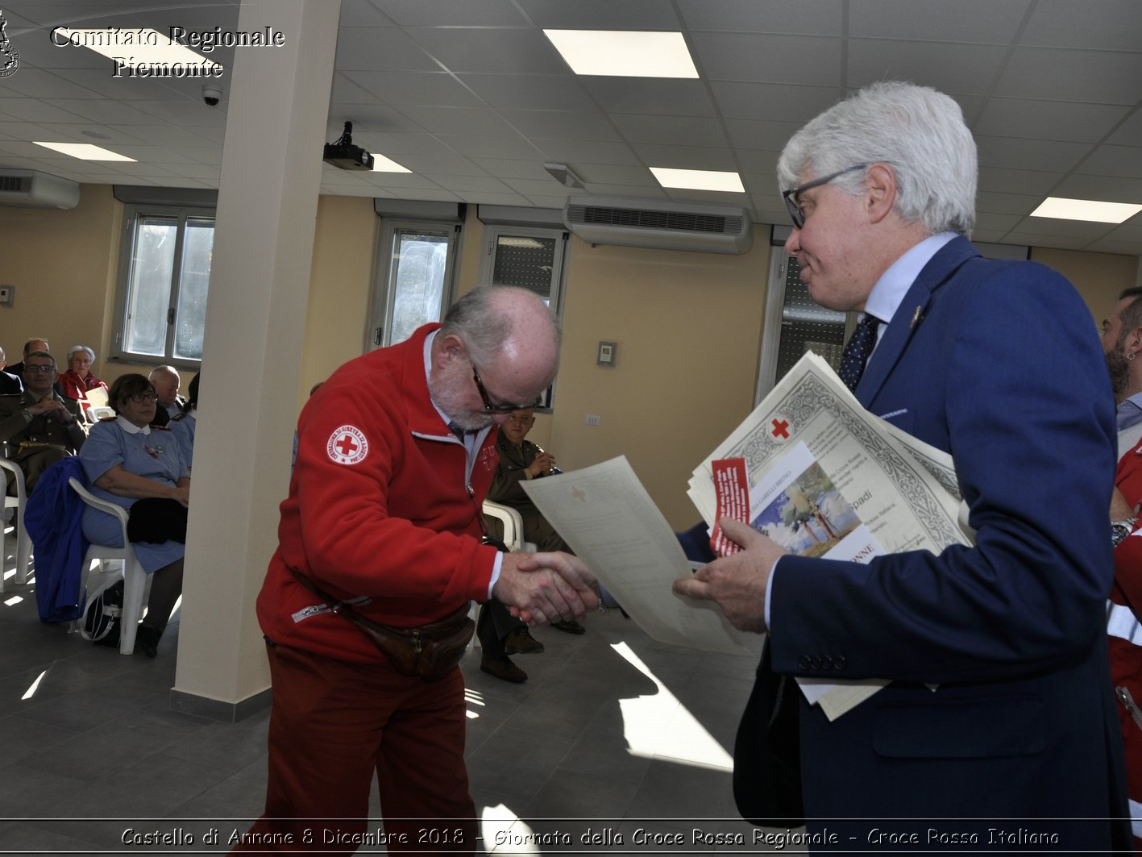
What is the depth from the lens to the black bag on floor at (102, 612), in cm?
421.5
